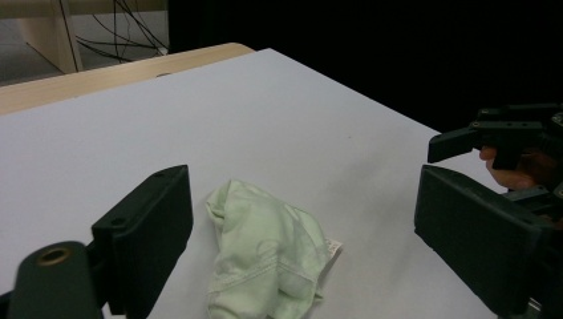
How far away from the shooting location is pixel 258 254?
0.648ft

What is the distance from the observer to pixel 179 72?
480mm

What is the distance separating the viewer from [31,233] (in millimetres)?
222

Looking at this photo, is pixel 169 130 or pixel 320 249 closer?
pixel 320 249

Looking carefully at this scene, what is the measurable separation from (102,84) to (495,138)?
1.676ft

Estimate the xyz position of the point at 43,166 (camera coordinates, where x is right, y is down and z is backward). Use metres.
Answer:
(-0.228, 0.008, -0.274)

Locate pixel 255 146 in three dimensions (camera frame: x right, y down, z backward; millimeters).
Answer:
(-31, -15, -369)

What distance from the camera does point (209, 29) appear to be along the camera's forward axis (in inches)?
50.68

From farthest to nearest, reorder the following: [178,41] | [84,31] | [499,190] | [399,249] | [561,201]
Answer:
[84,31] → [178,41] → [499,190] → [399,249] → [561,201]

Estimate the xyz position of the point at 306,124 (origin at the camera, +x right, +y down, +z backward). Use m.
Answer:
(0.040, -0.053, -0.442)

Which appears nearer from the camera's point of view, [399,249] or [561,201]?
[561,201]

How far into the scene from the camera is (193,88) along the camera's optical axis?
449 millimetres

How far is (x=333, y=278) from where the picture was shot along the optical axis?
0.250 meters

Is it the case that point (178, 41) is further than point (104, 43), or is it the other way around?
point (104, 43)

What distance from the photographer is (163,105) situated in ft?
1.298

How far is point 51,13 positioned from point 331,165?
1591 millimetres

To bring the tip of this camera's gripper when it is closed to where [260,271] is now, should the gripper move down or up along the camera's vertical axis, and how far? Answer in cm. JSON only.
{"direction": "down", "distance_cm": 6.9}

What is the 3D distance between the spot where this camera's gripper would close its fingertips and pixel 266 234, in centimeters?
10.8

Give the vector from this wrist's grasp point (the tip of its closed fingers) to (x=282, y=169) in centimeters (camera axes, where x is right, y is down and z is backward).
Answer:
(-0.8, 0.6, -23.5)

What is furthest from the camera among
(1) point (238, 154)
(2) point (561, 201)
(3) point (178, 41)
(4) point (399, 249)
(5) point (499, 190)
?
(3) point (178, 41)

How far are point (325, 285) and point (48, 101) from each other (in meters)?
0.419

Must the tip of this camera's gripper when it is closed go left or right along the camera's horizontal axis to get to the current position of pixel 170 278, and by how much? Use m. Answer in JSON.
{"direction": "left", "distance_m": 0.095}

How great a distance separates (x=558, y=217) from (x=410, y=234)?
138mm

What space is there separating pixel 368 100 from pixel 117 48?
1946mm

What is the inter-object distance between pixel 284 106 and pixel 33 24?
1.800 meters

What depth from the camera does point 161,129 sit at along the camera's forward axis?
1.166ft

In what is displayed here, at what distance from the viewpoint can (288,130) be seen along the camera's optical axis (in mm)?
416
